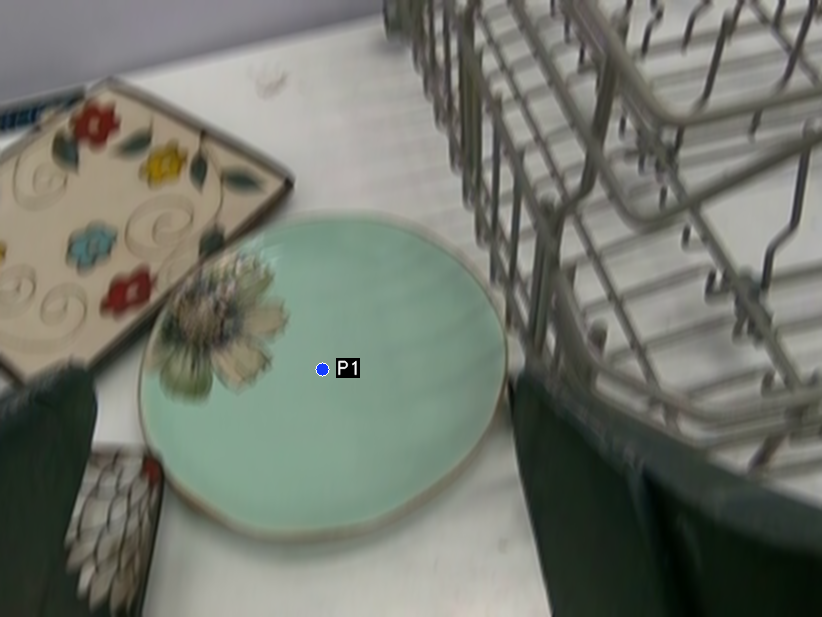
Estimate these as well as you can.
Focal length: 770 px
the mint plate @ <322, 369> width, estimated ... 0.197 meters
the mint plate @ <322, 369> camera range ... 0.424 meters
